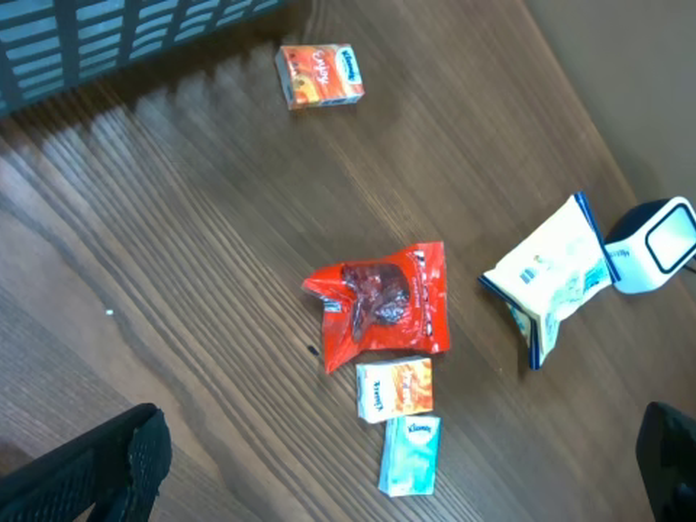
Nearest to the fingers out of the red snack bag at column 384, row 296 and the small orange box at column 318, row 67?
Options: the small orange box | the red snack bag
the red snack bag
